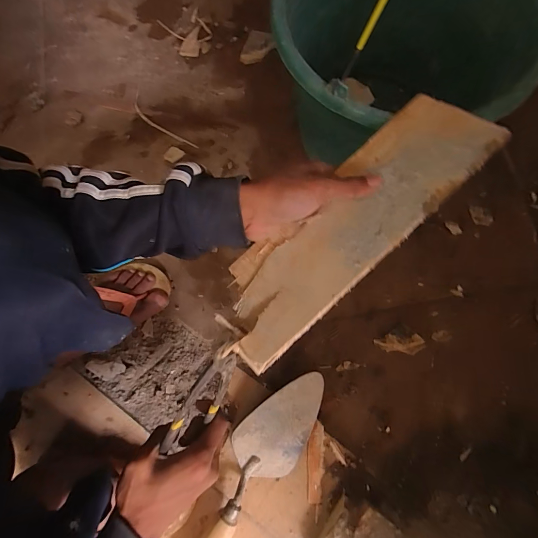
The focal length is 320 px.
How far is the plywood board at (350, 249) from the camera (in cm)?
27.4
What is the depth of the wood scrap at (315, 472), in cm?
44.1
